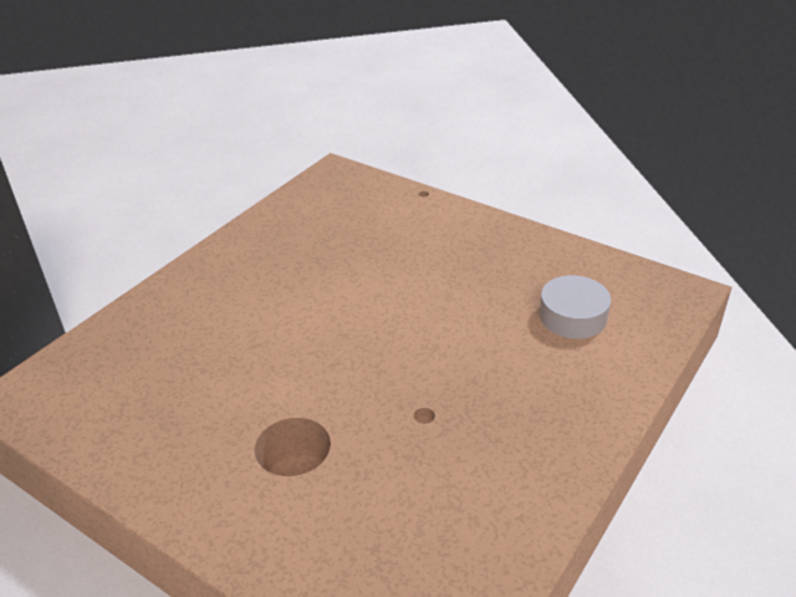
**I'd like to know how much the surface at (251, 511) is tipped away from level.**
approximately 0°

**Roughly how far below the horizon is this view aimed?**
approximately 39°

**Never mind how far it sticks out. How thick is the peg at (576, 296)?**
approximately 2 cm

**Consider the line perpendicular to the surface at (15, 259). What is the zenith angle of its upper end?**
approximately 90°

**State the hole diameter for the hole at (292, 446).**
approximately 2 cm

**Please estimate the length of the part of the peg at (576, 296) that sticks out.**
approximately 1 cm

